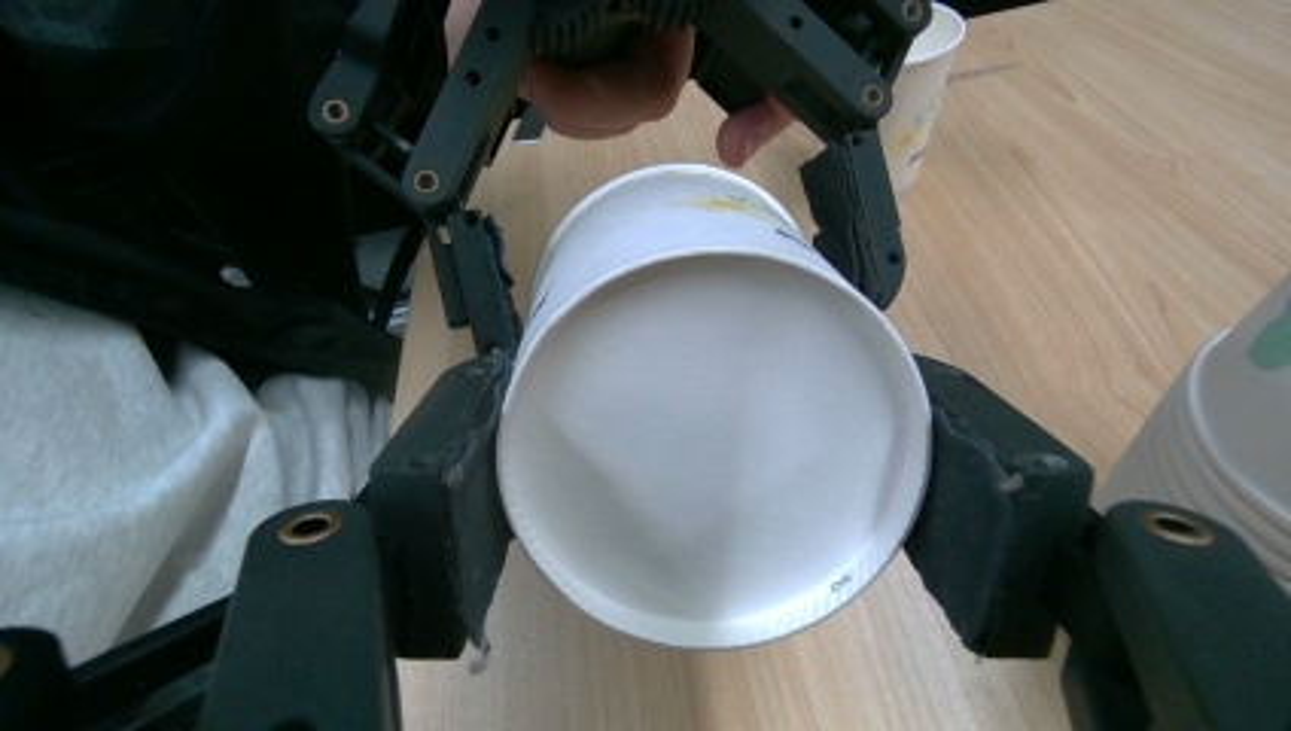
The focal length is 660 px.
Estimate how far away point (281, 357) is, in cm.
33.1
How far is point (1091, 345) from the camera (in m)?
0.276
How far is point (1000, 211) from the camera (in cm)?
33.8
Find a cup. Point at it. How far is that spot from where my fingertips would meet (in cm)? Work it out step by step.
Where the fingertips would meet: at (696, 403), depth ≈ 11.2 cm
Cup: at (714, 427), depth ≈ 8.0 cm
Ahead = object depth − fingertip depth = 8.0 − 11.2 = -3.2 cm
Right of the fingertips ≈ 0.0 cm
Down from the fingertips ≈ 0.1 cm
Straight-line distance = √(ahead² + right² + down²) = √((-3.2)² + 0.0² + 0.1²) = 3.2 cm
